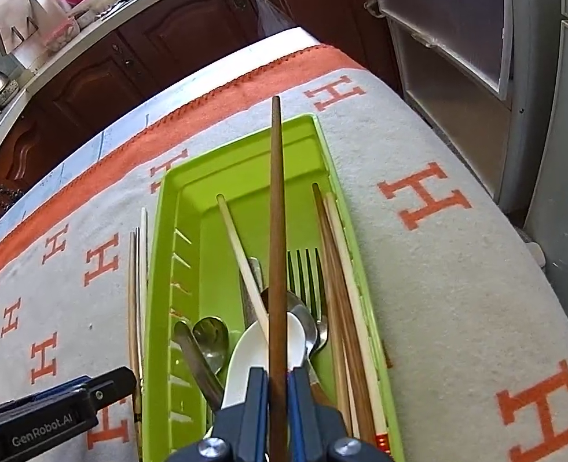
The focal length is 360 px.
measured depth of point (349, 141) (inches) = 10.5
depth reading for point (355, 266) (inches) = 6.1
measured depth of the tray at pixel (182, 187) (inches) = 10.1
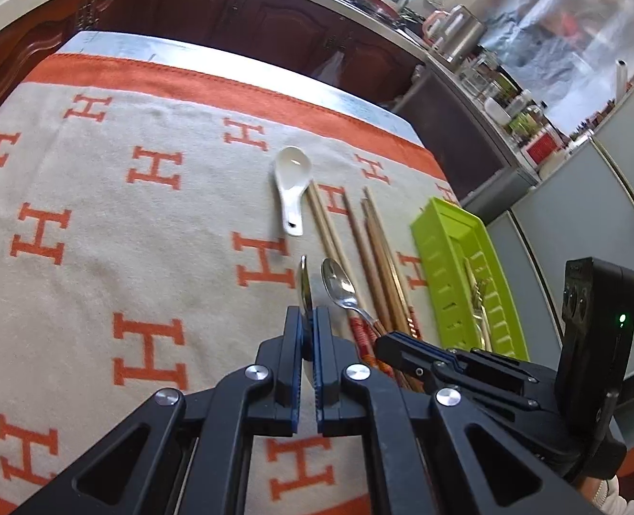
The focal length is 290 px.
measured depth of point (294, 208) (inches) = 9.6
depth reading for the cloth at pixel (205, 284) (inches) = 7.4
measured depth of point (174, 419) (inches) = 2.4
